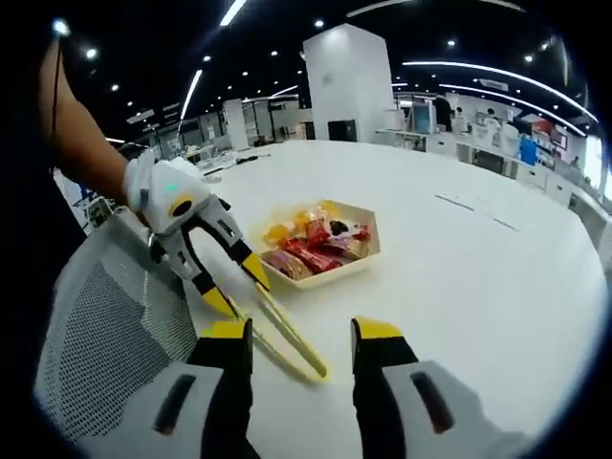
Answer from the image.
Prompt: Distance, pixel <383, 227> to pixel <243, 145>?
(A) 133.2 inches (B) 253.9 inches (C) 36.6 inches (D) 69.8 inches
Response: B

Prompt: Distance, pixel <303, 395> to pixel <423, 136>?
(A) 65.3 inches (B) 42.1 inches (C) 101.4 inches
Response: C

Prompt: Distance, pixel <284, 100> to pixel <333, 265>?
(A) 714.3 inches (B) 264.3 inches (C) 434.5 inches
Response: B

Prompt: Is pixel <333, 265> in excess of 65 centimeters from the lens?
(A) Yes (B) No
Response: B

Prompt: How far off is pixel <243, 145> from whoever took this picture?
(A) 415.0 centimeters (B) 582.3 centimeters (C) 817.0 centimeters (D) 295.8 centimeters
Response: B

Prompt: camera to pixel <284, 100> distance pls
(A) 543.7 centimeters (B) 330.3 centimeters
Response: A

